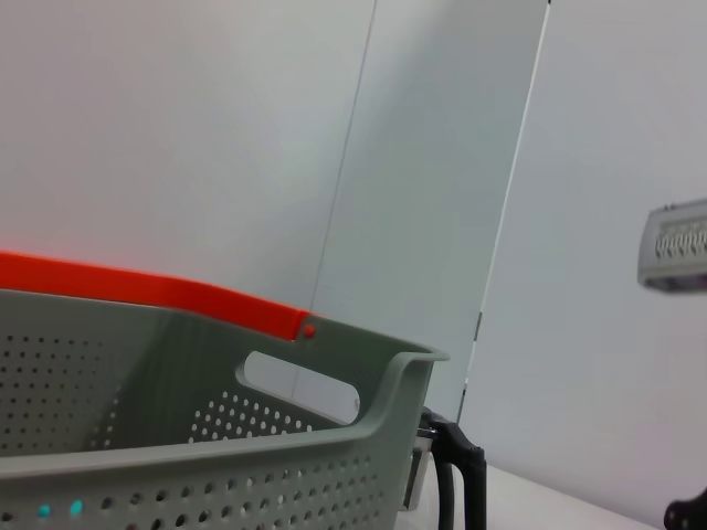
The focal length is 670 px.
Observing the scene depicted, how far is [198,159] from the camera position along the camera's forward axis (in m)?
0.53

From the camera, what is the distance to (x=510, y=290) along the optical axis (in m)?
0.96

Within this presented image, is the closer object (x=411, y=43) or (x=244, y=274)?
(x=244, y=274)

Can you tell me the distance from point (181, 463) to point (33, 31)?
31.5cm

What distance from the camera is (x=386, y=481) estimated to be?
1.134 feet

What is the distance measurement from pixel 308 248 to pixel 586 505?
0.50 meters

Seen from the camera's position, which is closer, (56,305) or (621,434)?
(56,305)

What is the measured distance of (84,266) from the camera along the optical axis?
461 millimetres

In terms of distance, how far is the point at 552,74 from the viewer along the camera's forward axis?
964 millimetres

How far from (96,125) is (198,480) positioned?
1.004ft

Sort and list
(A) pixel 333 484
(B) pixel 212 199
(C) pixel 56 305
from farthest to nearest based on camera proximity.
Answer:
(B) pixel 212 199, (C) pixel 56 305, (A) pixel 333 484

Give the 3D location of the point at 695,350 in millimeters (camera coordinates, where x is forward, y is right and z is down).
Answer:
(833, 427, 99)

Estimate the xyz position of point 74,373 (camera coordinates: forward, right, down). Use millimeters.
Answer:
(465, -186, 71)

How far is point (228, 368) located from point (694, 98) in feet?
2.32

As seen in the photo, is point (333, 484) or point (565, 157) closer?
point (333, 484)

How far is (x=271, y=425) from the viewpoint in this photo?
0.47 m

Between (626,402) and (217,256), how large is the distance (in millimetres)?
584

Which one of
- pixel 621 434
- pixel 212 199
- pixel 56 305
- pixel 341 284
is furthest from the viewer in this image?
pixel 621 434

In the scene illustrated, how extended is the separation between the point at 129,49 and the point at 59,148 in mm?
87

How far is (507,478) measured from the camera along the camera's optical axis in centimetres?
90.0

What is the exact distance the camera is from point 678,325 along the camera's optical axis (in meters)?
0.85

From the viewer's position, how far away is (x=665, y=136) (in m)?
0.88

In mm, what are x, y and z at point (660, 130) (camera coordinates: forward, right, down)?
(882, 407, -181)
